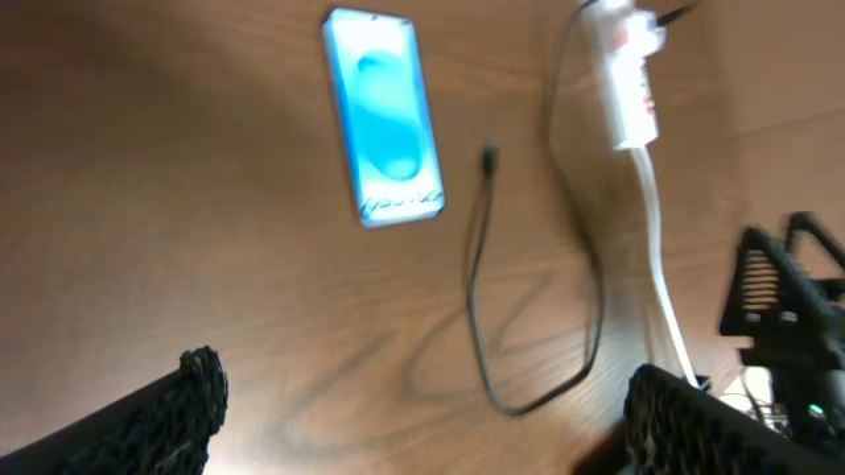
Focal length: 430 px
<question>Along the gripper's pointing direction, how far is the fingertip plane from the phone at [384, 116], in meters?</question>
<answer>0.258 meters</answer>
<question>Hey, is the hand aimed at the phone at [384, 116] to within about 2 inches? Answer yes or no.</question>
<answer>yes</answer>
